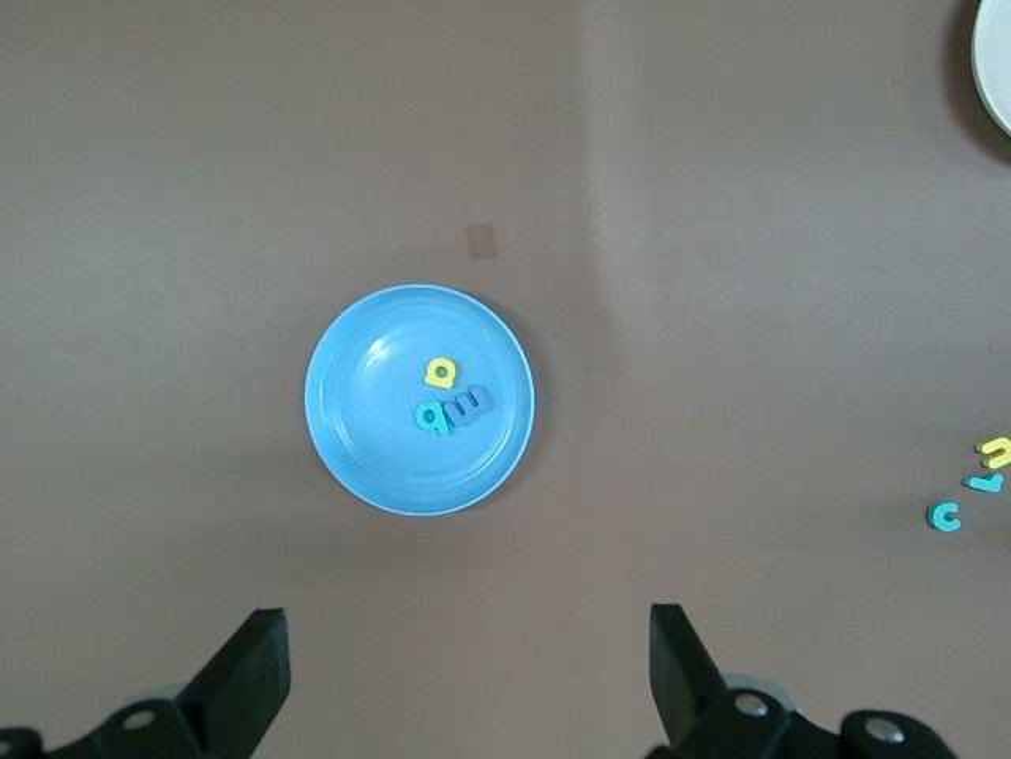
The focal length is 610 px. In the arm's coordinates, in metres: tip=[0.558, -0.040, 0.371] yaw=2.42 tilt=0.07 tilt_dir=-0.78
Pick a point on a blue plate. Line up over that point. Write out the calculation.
Blue plate: at (373, 435)
Spot straight below the gripper: (528, 425)
Gap right in the image ≈ -0.140 m
Gap up in the image ≈ -0.011 m
Image right, in the arm's axes = (cos(yaw), sin(yaw)) = (cos(2.42), sin(2.42)) = (-0.751, 0.661)
Image up, in the arm's axes = (-sin(yaw), cos(yaw)) = (-0.661, -0.751)
Move = gap right · image right + gap up · image up = -0.140 · (-0.751, 0.661) + (-0.011) · (-0.661, -0.751) = (0.112, -0.084) m
New position = tip + move = (0.558, -0.040) + (0.112, -0.084) = (0.670, -0.124) m
Distance to move = √(0.112² + (-0.084)²) = 0.140 m
Lined up before moving (within 0.02 m)? 0.140 ≥ 0.02, so no
